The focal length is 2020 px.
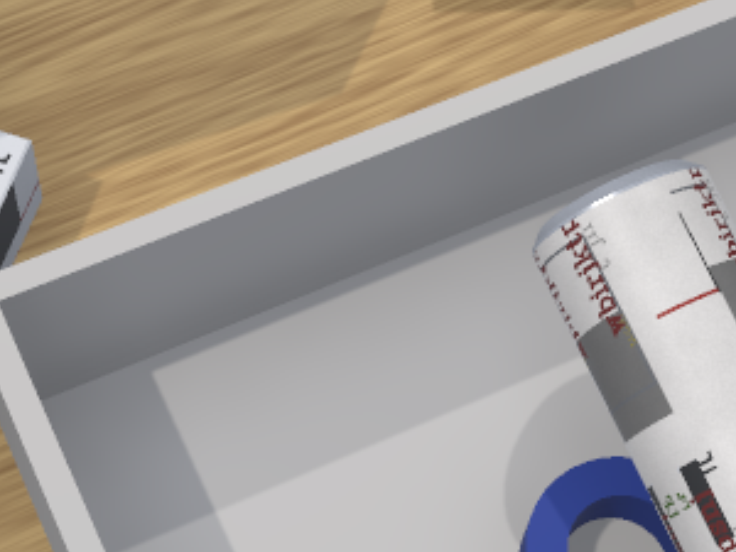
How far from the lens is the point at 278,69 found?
0.64 meters

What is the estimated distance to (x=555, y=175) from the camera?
0.61m

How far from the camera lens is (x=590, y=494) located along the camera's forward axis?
0.56 metres

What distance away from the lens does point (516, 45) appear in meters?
0.65

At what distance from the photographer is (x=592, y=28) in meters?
0.66
